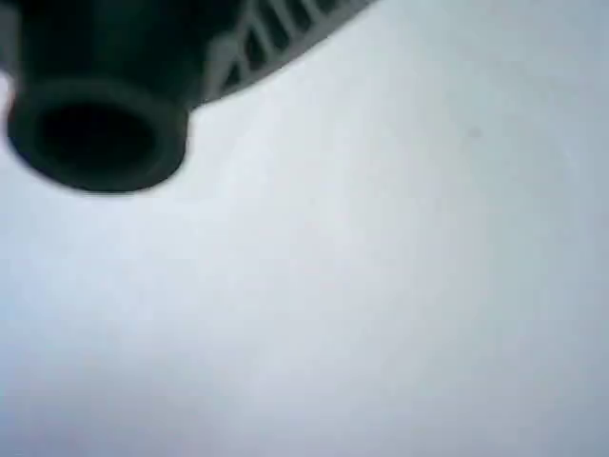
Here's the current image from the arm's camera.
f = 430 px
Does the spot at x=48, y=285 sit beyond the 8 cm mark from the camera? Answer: Yes
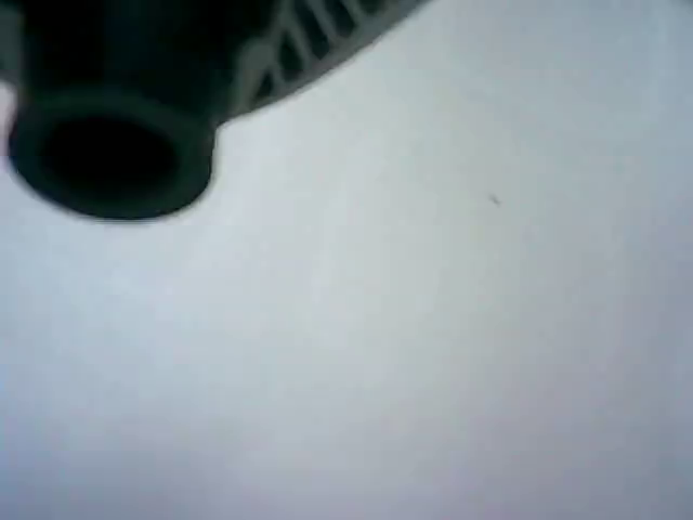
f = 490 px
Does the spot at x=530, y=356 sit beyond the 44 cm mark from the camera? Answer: No
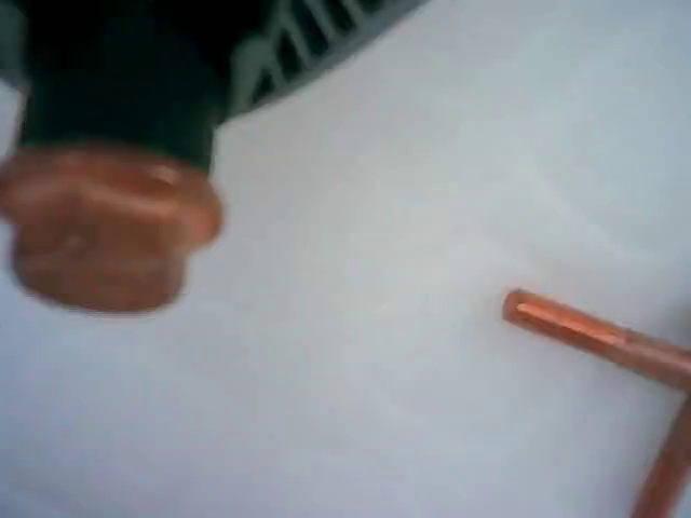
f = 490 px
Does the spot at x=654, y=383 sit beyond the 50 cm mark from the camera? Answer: No
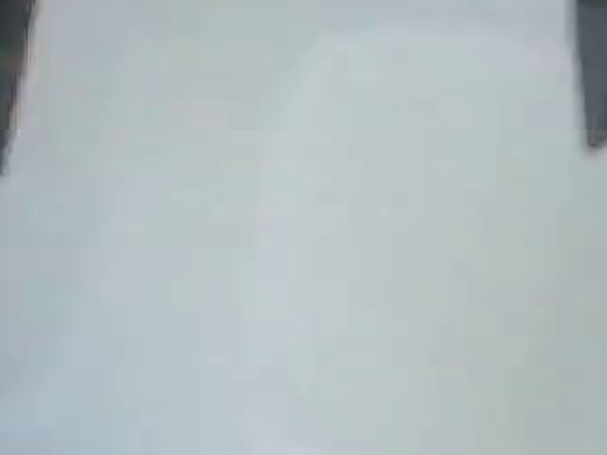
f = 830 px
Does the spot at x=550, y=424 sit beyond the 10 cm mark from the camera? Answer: Yes
